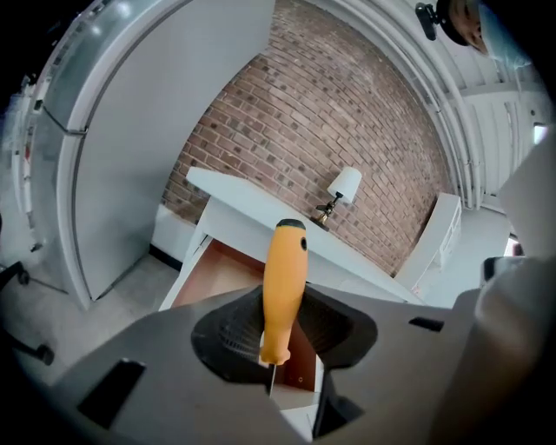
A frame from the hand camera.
Find the real distance, not the image one, between the point at (225, 109) and the screwdriver at (284, 282).
[A] 86.5 cm
[B] 45.3 cm
[A]
What's the 3D distance the point at (182, 182) to the point at (275, 155)?
[A] 515.5 cm
[B] 55.9 cm
[C] 117.3 cm
[D] 245.9 cm
[B]
Which of these two is further from the camera: the point at (182, 182), the screwdriver at (284, 282)?
[A] the screwdriver at (284, 282)
[B] the point at (182, 182)
[B]
Depth reading at the point at (265, 129)?
[A] 42.8 cm
[B] 63.1 cm
[B]
